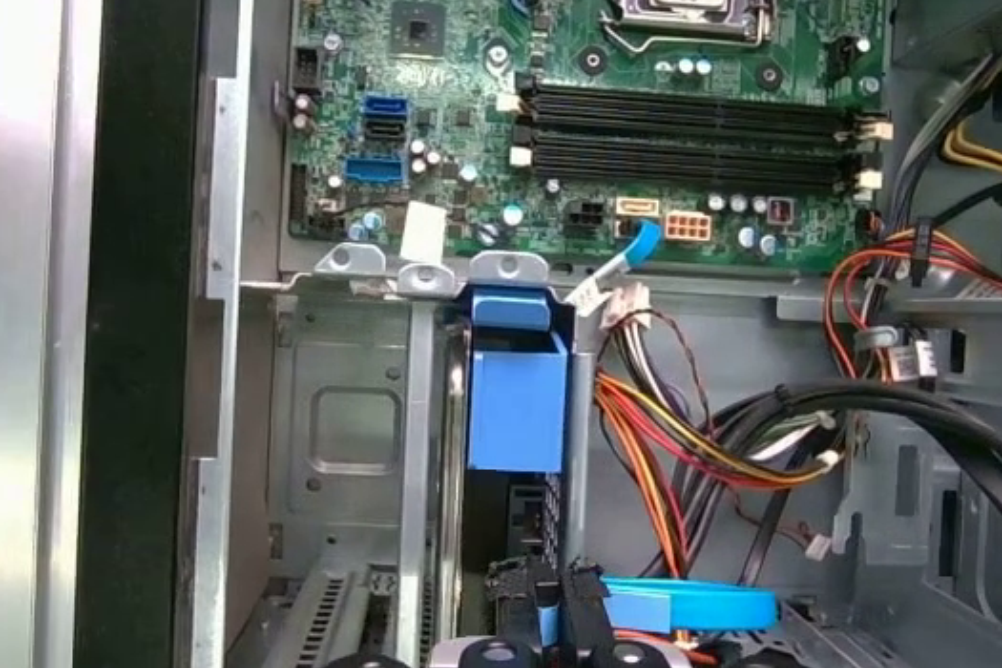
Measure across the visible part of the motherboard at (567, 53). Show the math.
Actual size ~ 25.0 cm
Opposite edges: (292, 48), (883, 59)
Apparent size = sqrt((883 - 292)**2 + (59 - 48)**2) = 591 px
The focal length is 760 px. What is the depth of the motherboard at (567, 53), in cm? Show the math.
Depth = focal length * actual size / apparent size = 760 * 25.0 / 591 = 32.1 cm
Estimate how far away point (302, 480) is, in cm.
31.9
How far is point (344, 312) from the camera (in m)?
0.319
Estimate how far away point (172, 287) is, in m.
0.146
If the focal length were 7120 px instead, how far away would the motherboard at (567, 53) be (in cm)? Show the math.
Depth = focal length * actual size / apparent size = 7120 * 25.0 / 591 = 301.2 cm
